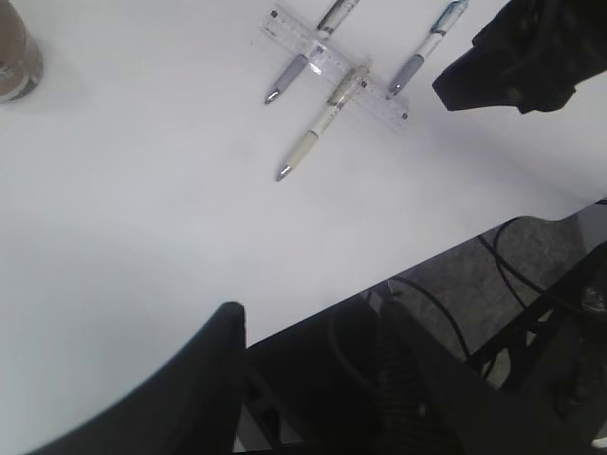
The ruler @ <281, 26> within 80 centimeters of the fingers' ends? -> Yes.
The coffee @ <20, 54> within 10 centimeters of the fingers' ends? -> No.
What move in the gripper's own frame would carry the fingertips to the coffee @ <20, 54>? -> 18.7 centimeters to the left / 5.9 centimeters up / 21.8 centimeters forward.
